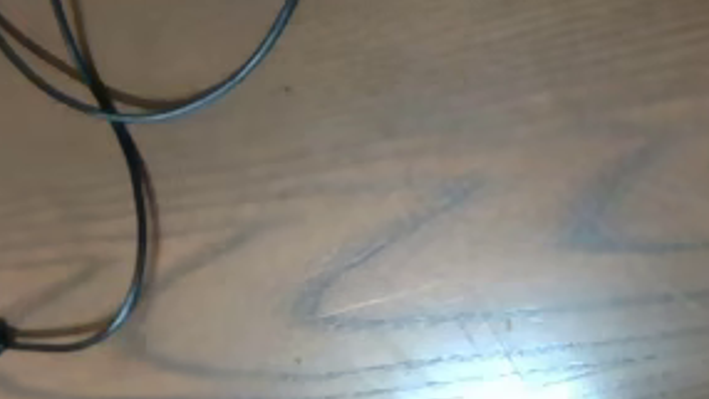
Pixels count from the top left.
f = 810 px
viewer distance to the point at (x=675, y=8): 0.338 m
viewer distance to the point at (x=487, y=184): 0.369 m
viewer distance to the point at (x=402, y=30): 0.375 m
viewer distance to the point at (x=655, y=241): 0.348 m
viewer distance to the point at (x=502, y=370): 0.373 m
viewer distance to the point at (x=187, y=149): 0.412 m
